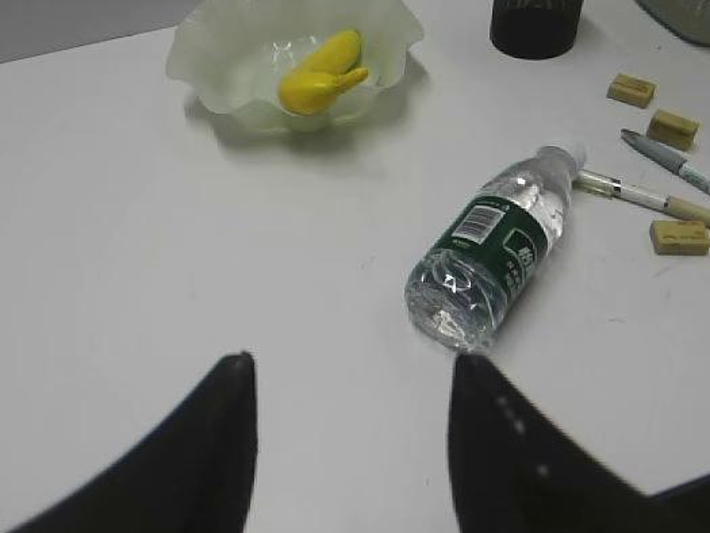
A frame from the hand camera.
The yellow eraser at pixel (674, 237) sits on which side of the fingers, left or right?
right

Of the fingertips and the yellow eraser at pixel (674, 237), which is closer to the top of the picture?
the yellow eraser at pixel (674, 237)

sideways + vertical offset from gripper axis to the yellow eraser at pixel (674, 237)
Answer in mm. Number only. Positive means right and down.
(219, 93)

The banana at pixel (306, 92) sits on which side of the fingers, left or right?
left

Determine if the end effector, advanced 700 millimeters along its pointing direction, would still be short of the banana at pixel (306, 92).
no

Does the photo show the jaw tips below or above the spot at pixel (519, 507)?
above

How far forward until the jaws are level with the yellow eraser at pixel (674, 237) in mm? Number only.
312

